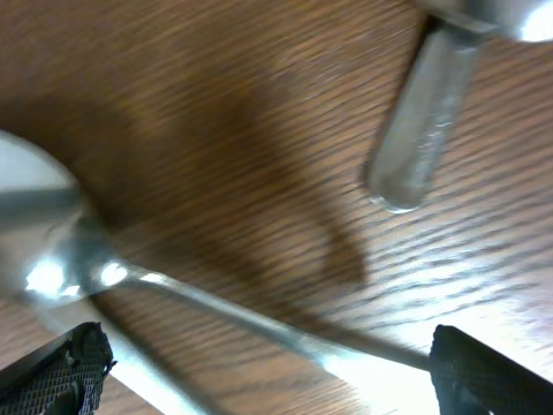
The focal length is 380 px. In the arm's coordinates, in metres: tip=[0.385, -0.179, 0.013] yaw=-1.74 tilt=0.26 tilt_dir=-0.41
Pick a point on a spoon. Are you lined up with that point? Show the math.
Spoon: at (0, 205)
Going straight down, the gripper lands at: (260, 306)
Gap right in the image: about -0.073 m
Gap up in the image: about 0.032 m
Image right, in the arm's axes = (cos(yaw), sin(yaw)) = (cos(-1.74), sin(-1.74)) = (-0.168, -0.986)
Image up, in the arm's axes = (-sin(yaw), cos(yaw)) = (0.986, -0.168)
Move = gap right * image right + gap up * image up = -0.073 * (-0.168, -0.986) + 0.032 * (0.986, -0.168) = (0.044, 0.067) m
New position = tip + move = (0.385, -0.179) + (0.044, 0.067) = (0.429, -0.112) m
Distance to move = sqrt(0.044^2 + 0.067^2) = 0.080 m
Lined up (within 0.02 m)? 0.080 >= 0.02, so no
